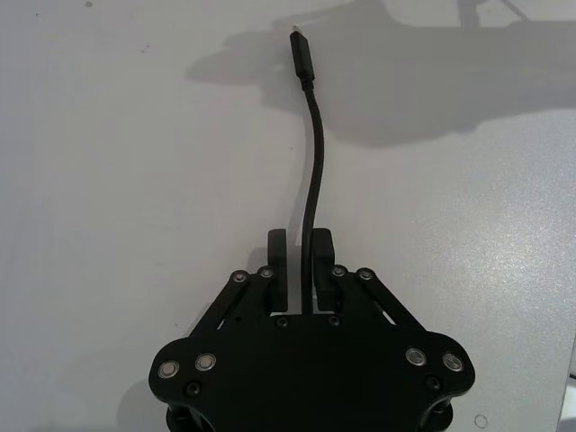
**Question:** What's the distance to the surface at <459, 37> from the camera position, in m? A rough figure will do. Digits only.
**Answer:** 0.20

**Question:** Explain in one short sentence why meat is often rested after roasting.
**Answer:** Resting helps the meat hold on to its juices when it is sliced.

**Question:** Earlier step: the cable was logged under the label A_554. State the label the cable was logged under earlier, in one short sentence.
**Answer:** The cable was logged under the label A_554.

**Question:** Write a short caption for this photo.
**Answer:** Black cable at a robot gripper

**Question:** How do the surface at <571, 90> and the surface at <22, 417> compare, which is closer to the camera?
**Answer:** surface at <22, 417>

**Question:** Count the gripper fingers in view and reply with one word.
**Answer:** Two

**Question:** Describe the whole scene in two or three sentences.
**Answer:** A black gripper reaches in from the bottom of the view over a pale, smooth surface. A thin black cable runs up from between its fingers and ends in a connector near the top. Soft shadows fall across the surface, mostly toward the upper right.

**Question:** How far away does the plug @ <299, 49> sit from the point where this was shot, in m? A rough figure will do. Digits only.
**Answer:** 0.19

